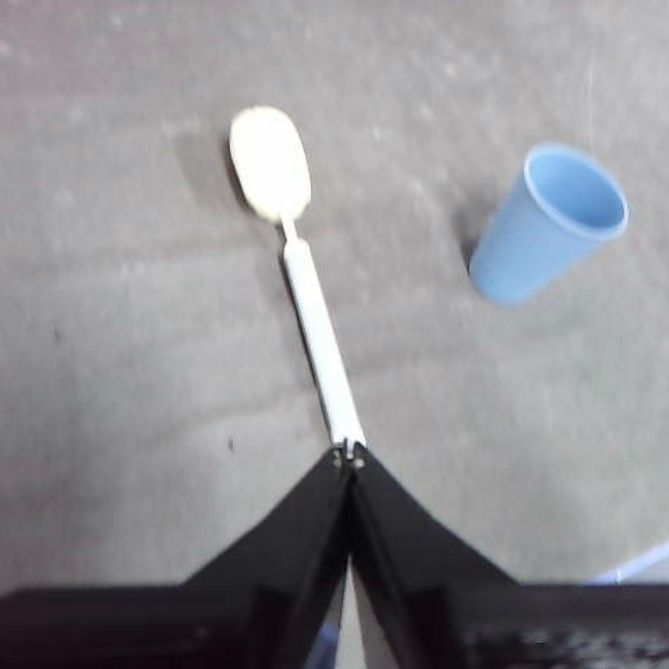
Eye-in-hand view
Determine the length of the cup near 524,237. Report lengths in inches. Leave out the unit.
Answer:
4.9
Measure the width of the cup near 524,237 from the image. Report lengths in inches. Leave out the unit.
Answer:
2.8
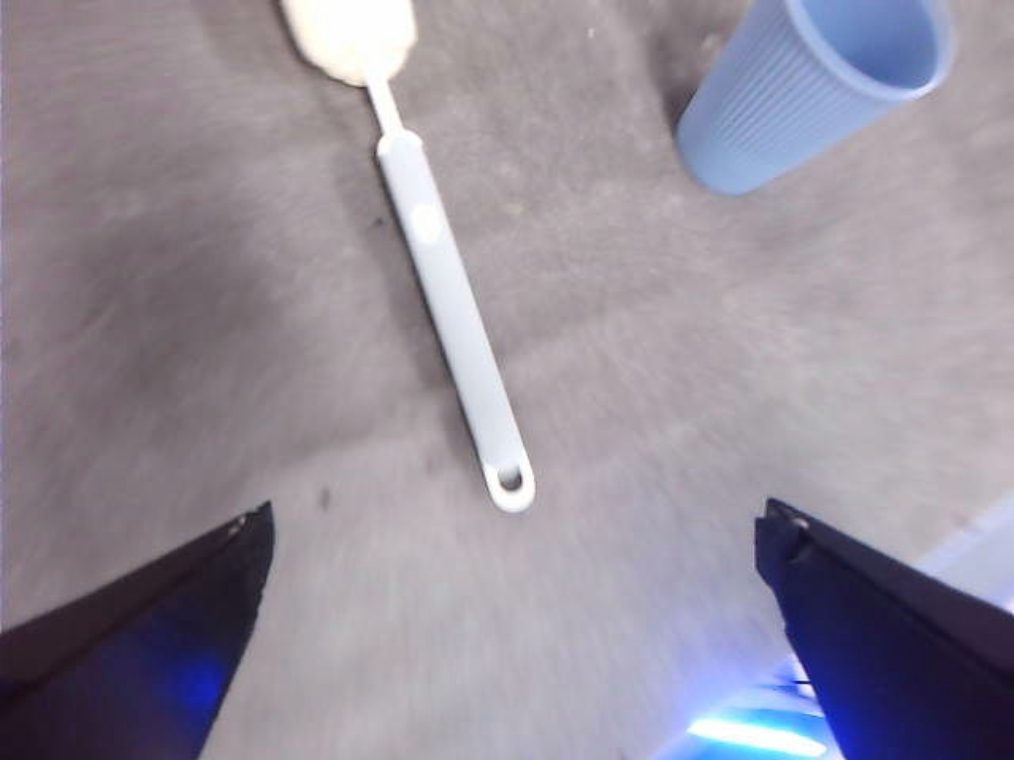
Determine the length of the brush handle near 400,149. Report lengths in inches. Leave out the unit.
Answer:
6.8
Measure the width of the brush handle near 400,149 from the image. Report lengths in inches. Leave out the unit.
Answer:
0.8
